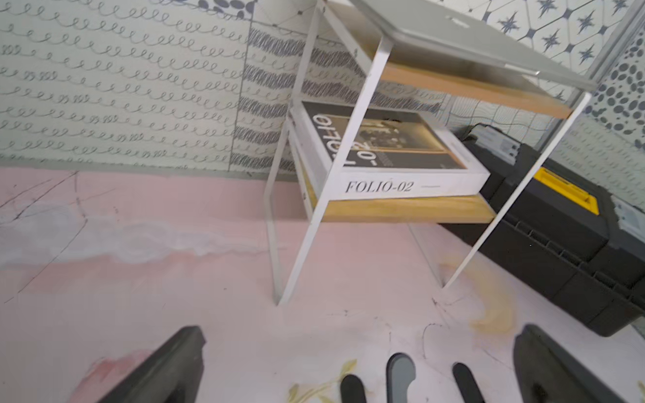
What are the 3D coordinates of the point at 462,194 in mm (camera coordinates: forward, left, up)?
(469, -207, 11)

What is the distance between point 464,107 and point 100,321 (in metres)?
0.68

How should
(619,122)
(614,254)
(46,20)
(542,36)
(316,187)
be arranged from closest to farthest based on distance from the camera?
(316,187) → (46,20) → (614,254) → (542,36) → (619,122)

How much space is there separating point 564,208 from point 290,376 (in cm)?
49.5

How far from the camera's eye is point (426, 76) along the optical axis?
0.28 meters

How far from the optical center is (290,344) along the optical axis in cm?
44.1

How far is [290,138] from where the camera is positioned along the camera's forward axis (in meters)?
0.47

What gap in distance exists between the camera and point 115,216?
50.9cm

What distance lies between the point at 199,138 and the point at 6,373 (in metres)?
0.35

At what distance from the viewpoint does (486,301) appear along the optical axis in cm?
56.8

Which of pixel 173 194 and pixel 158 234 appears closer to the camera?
pixel 158 234

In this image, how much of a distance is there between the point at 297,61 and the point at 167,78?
19.8 cm

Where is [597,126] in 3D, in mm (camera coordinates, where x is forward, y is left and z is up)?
(708, -664, 166)

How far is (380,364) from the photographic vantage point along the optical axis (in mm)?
449

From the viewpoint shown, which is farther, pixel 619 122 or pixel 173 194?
pixel 619 122

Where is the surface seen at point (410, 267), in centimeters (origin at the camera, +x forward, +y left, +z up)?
(58.0, -15.6, -10.6)

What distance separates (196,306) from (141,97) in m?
0.30

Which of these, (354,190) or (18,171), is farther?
(18,171)

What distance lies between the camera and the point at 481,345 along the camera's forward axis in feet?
1.66

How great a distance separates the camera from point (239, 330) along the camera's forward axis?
1.437ft

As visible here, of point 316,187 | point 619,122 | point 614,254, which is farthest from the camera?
point 619,122

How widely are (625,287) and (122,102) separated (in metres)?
0.85

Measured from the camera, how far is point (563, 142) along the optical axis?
2.589ft
